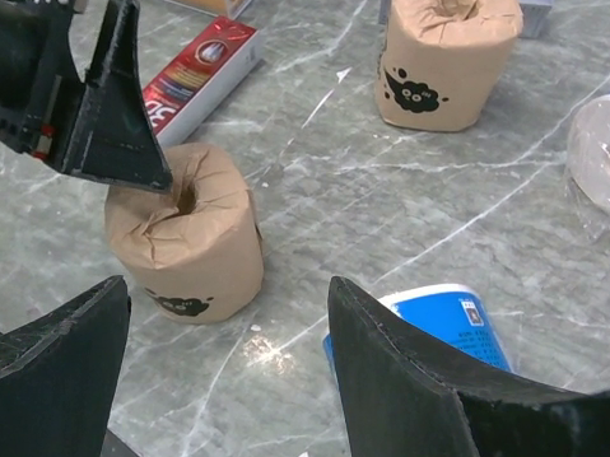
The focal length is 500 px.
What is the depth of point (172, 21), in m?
0.620
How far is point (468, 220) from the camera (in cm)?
44.3
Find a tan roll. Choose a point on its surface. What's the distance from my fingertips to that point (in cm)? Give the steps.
Where the fingertips would meet: at (225, 289), depth ≈ 14.9 cm
Tan roll: at (456, 17), depth ≈ 42.1 cm
Ahead = object depth − fingertip depth = 42.1 − 14.9 = 27.2 cm
Right of the fingertips ≈ 18.6 cm
Down from the fingertips ≈ -19.7 cm
Total distance = √(ahead² + right² + down²) = √(27.2² + 18.6² + (-19.7)²) = 38.4 cm
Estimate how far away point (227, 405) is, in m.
0.393
